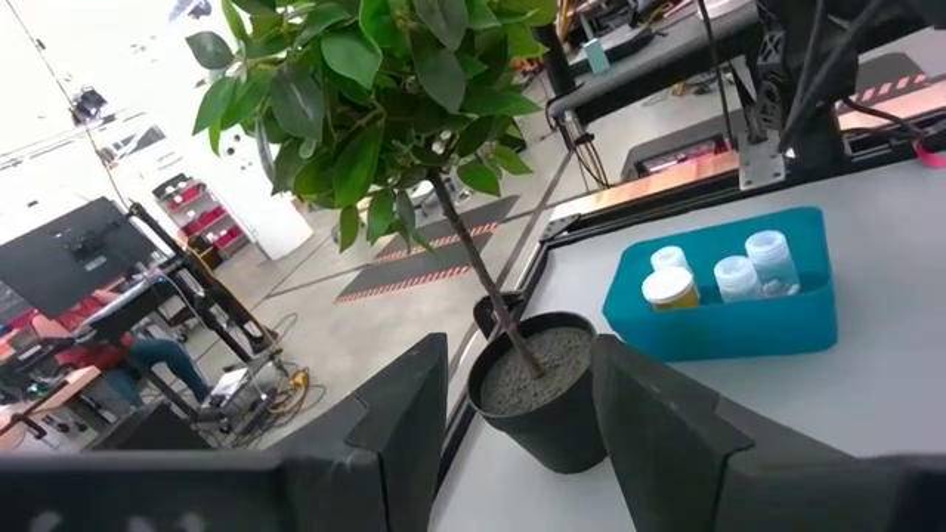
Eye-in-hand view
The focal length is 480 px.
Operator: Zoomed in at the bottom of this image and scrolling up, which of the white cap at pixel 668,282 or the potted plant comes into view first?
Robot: the white cap
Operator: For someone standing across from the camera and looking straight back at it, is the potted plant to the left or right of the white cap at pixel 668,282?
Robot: right
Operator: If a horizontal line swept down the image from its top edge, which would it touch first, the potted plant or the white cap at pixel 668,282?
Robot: the potted plant
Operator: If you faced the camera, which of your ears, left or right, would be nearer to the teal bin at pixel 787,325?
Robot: left
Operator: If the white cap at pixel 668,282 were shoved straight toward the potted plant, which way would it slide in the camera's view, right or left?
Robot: left
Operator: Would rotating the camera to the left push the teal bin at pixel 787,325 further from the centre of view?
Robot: yes
